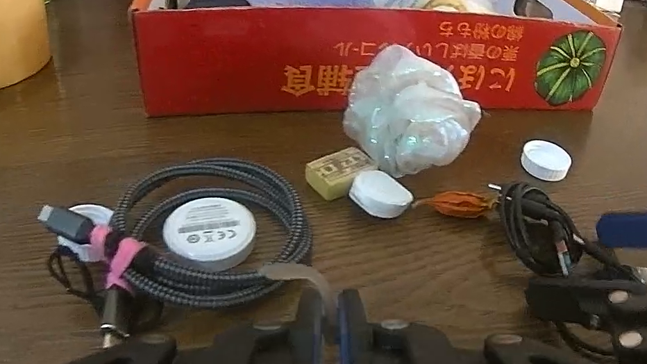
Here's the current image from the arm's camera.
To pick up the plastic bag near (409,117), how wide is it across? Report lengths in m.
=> 0.065m
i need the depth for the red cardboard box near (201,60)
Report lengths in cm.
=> 29.1cm
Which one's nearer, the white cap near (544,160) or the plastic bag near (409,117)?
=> the plastic bag
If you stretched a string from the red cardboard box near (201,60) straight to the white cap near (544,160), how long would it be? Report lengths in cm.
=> 20.8cm
